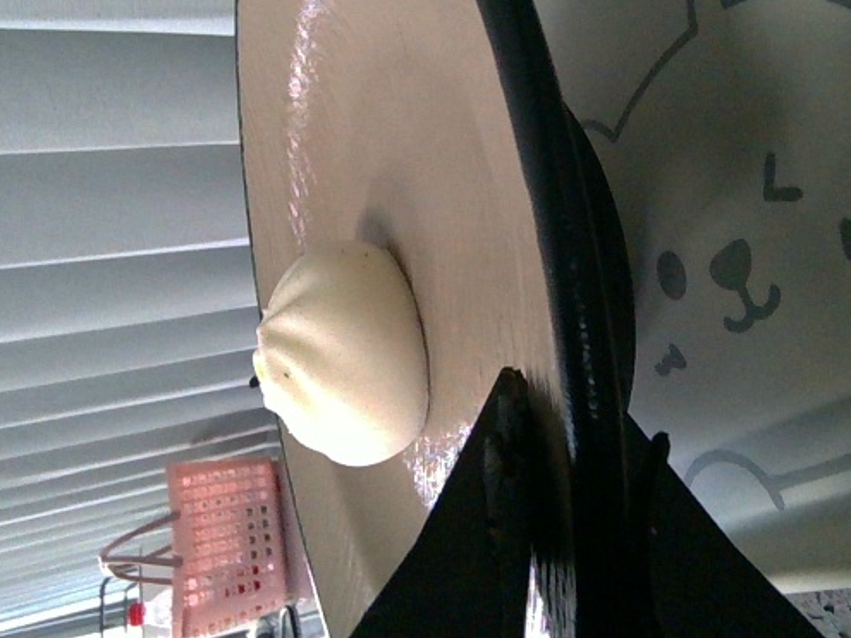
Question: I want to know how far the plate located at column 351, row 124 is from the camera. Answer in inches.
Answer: 7.3 inches

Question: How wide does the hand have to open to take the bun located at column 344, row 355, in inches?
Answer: 1.7 inches

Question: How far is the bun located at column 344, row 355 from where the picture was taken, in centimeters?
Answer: 15.6 centimeters

